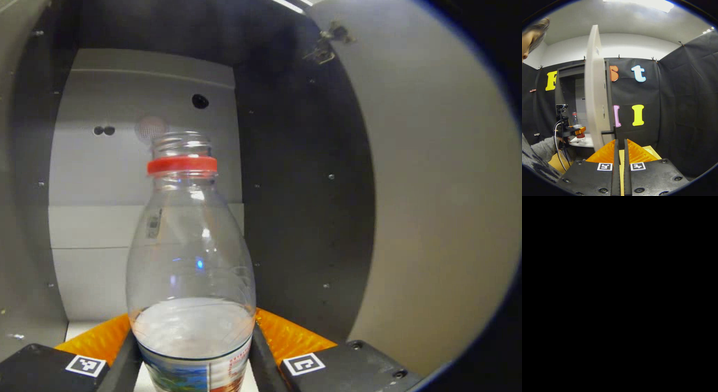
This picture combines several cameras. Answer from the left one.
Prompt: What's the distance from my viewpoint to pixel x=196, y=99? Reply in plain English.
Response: The range from the camera to pixel x=196, y=99 is 40.9 cm.

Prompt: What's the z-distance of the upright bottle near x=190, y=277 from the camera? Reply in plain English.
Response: The upright bottle near x=190, y=277 sits 8.2 cm from the camera.

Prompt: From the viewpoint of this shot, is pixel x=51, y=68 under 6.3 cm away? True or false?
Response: false

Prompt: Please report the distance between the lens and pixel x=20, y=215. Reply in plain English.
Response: Measured from the camera, pixel x=20, y=215 is 12.4 cm away.

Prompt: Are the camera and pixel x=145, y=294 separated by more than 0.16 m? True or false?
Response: false

